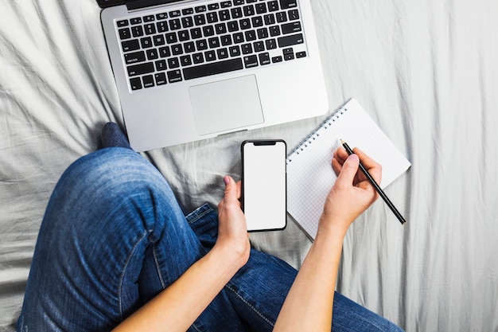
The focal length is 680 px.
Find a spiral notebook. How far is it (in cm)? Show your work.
Position in the image: (320, 154)
Opposite edges: (287, 204), (376, 124)
Size in the image = √((376 − 287)² + (204 − 124)²) = 120 px
Physical size ≈ 19.1 cm
Depth = focal length × physical size ÷ size in the image = 680 × 19.1 ÷ 120 = 108.2 cm
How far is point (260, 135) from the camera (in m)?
1.088
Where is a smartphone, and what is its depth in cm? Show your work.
Position in the image: (264, 184)
Opposite edges: (263, 140), (266, 230)
Size in the image = √((266 − 263)² + (230 − 140)²) = 90 px
Physical size ≈ 14.2 cm
Depth = focal length × physical size ÷ size in the image = 680 × 14.2 ÷ 90 = 107.3 cm
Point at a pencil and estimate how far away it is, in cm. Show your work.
Position in the image: (376, 186)
Opposite edges: (341, 139), (403, 223)
Size in the image = √((403 − 341)² + (223 − 139)²) = 104 px
Physical size ≈ 16.0 cm
Depth = focal length × physical size ÷ size in the image = 680 × 16.0 ÷ 104 = 104.6 cm
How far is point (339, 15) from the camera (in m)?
1.074
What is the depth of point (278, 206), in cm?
108.1
